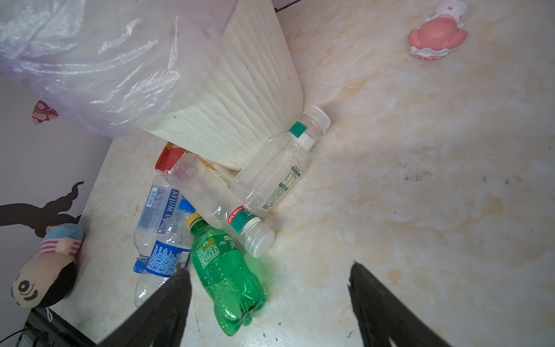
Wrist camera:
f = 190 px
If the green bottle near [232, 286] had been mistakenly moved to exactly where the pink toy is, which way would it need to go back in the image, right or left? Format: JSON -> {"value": "left"}
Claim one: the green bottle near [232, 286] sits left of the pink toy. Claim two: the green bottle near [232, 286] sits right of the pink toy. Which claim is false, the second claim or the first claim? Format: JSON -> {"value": "the second claim"}
